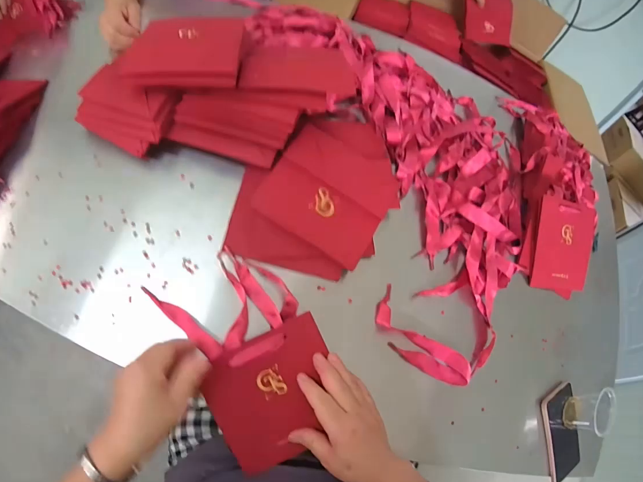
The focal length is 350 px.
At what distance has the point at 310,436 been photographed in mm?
325

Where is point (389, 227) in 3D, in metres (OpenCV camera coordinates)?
(0.092, -0.019, 0.467)

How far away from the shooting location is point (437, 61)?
2.456ft

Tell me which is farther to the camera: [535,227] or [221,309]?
[535,227]

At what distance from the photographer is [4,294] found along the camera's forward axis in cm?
31.0

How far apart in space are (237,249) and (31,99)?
444mm

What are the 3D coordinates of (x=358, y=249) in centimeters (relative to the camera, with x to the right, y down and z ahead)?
(4.3, 0.9, 40.2)

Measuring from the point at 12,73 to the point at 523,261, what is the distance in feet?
3.316

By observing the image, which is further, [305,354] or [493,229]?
[493,229]

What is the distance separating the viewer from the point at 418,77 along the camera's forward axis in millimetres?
548

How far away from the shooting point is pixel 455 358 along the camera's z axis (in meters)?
0.405

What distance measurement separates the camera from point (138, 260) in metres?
0.368

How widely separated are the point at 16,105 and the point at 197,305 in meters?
0.447

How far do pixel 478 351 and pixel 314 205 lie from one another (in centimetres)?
29.2

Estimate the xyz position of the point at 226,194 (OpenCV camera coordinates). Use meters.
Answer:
(-0.114, -0.058, 0.417)

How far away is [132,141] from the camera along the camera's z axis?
0.390 meters

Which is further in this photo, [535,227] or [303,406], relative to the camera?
[535,227]

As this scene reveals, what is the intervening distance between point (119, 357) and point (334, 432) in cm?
24.6

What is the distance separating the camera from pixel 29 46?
0.457 m

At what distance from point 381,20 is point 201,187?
2.306ft

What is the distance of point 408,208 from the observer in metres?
0.484
